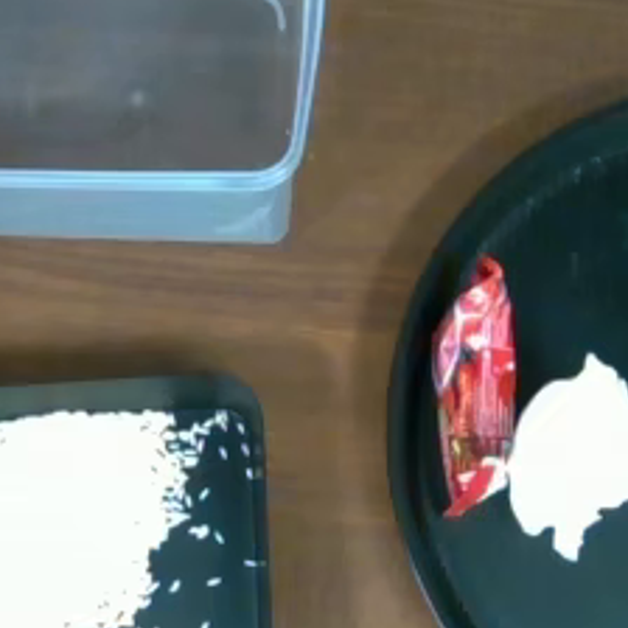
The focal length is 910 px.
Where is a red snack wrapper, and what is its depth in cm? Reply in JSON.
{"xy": [475, 335], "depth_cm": 42.1}
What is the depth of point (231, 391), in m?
0.433
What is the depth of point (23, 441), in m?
0.455
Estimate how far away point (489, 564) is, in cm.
43.7
